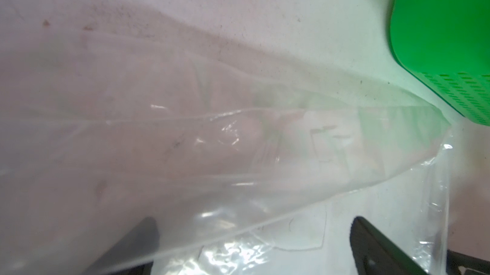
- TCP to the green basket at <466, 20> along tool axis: 70 millimetres.
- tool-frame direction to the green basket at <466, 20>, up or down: Up.
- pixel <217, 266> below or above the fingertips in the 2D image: Below.
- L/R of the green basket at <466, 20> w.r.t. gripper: Right.
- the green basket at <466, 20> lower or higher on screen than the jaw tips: Higher.
